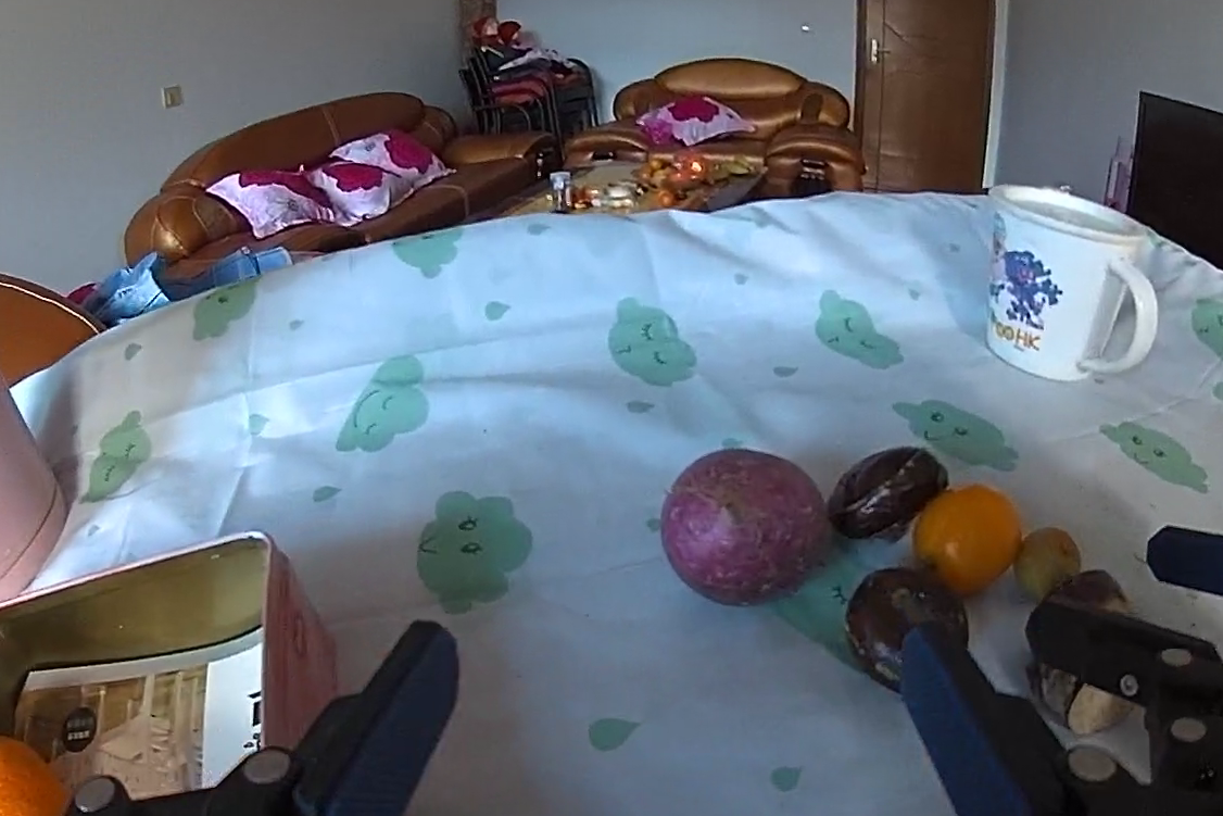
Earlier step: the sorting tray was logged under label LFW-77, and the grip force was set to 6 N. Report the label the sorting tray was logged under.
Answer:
LFW-77
In this image, is the purple fruit at (744, 526) narrower than 0.02 m?
Answer:
nope
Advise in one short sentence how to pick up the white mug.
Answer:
Grip it by its handle and keep it upright in case there is something inside.
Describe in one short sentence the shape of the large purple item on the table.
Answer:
It is round, roughly like a ball.
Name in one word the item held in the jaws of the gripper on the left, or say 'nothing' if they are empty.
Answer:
Nothing
